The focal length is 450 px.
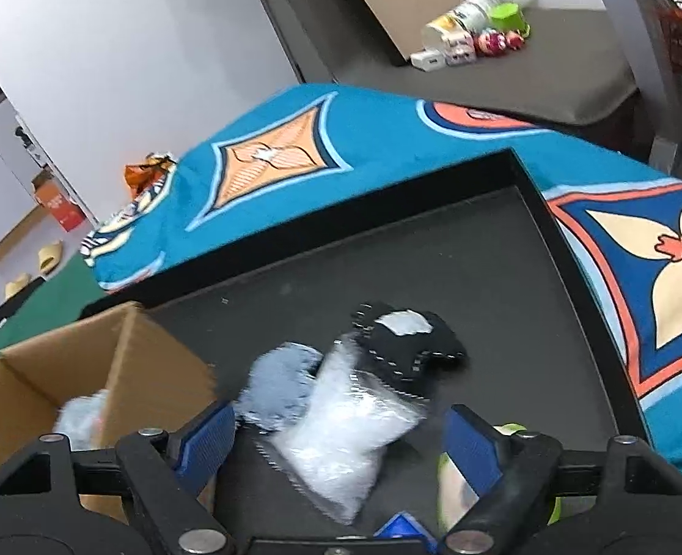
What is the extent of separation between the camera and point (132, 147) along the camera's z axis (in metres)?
1.341

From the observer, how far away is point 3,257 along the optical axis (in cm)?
201.2

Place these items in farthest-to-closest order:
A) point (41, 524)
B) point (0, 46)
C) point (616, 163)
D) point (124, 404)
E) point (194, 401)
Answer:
point (0, 46) → point (616, 163) → point (194, 401) → point (124, 404) → point (41, 524)

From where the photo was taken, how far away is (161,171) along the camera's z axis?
1195mm

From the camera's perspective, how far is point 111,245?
49.7cm

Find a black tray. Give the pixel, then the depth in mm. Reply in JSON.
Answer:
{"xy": [539, 276], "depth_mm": 240}

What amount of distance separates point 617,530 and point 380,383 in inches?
6.23

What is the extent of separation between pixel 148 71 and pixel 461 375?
4.628 feet

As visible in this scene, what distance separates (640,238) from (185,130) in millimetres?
1441

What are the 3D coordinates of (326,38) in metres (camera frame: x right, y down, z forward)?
(-0.022, -0.357, 0.617)

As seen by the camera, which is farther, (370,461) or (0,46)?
(0,46)

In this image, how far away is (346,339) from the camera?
0.232m

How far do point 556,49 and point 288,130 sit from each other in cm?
37.4

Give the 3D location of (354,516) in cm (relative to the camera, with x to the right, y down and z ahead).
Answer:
(0.7, 11.0, 19.1)

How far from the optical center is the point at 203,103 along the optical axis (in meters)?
1.390

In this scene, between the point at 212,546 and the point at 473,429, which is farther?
the point at 473,429

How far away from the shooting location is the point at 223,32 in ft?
4.308

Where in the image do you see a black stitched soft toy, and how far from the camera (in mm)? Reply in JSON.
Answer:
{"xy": [404, 344], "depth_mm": 218}

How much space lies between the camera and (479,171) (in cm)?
28.7

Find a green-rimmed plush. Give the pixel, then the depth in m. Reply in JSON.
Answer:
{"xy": [453, 491], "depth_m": 0.160}
